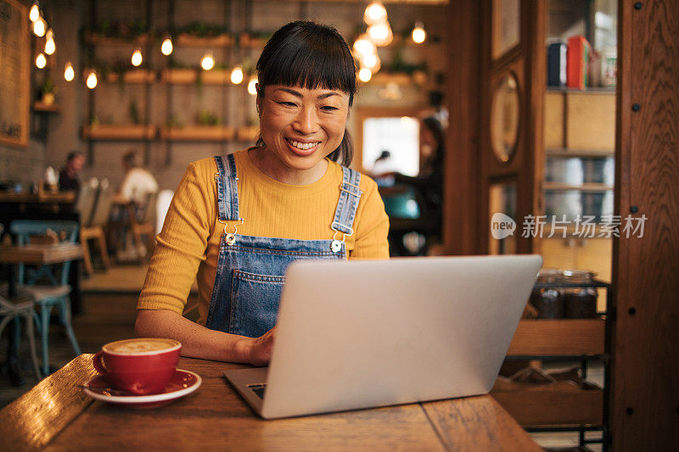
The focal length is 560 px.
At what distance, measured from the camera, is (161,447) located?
57 cm

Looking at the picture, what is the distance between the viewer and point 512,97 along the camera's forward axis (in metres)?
2.69

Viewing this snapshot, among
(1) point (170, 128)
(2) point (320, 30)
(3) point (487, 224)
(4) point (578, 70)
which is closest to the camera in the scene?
(2) point (320, 30)

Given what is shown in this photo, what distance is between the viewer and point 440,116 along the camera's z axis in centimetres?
678

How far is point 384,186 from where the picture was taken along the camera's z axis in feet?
14.0

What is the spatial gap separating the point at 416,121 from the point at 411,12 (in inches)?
65.3

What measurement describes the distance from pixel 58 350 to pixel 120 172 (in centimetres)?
549

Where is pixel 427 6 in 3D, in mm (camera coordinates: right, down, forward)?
(1348, -3374, 8633)

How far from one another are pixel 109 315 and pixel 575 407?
11.7 feet

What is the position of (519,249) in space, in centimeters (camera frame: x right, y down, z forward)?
(81, 11, 253)

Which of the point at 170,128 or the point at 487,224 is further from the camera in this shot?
the point at 170,128

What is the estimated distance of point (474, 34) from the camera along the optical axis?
10.5 feet

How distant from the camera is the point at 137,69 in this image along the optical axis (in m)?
8.35

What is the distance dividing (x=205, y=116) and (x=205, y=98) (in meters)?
0.34

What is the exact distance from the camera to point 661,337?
181 centimetres

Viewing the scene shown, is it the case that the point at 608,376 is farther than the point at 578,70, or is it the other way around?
the point at 578,70

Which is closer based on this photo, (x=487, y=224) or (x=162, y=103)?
(x=487, y=224)

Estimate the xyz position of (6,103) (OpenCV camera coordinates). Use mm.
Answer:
(-3940, -1456, 6652)

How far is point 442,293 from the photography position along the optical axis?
2.04 ft

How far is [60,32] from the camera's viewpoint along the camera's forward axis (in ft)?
26.5

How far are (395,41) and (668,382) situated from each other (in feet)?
24.7

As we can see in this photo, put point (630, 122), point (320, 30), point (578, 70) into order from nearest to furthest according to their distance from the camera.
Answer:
point (320, 30) → point (630, 122) → point (578, 70)

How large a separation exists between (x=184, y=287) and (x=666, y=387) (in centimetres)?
159
